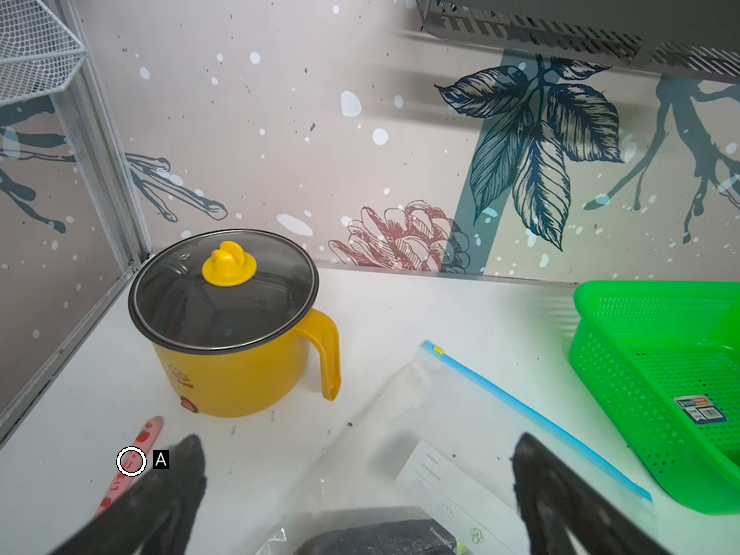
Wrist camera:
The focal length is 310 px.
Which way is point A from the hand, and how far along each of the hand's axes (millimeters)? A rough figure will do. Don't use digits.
Left: two hundred three millimetres, down: one hundred eighty-two millimetres, forward: one hundred sixteen millimetres.
